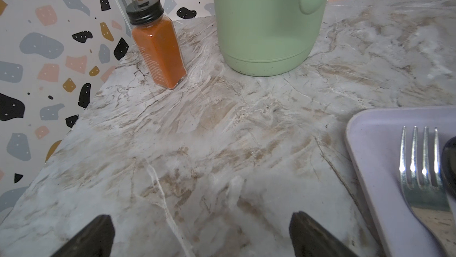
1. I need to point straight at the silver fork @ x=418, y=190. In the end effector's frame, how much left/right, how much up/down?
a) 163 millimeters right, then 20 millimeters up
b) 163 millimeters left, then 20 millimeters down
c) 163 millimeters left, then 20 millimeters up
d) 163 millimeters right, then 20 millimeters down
d
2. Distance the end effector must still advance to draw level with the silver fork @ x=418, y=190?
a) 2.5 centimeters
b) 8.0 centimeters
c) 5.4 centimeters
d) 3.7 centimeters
d
